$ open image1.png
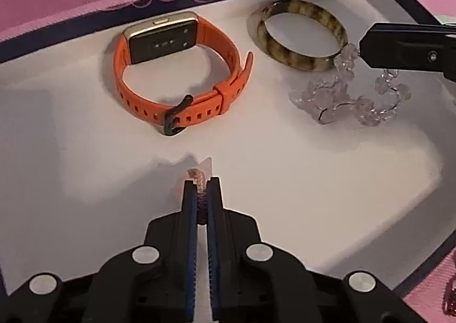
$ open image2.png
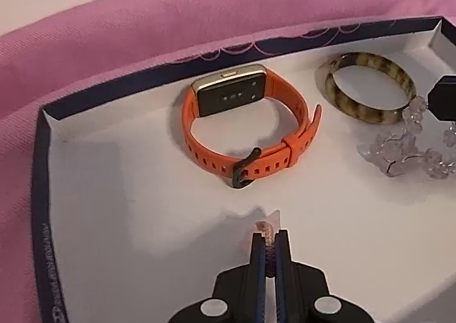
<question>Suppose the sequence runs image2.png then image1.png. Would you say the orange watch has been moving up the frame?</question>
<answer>Yes</answer>
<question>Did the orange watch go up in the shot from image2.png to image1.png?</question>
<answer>Yes</answer>
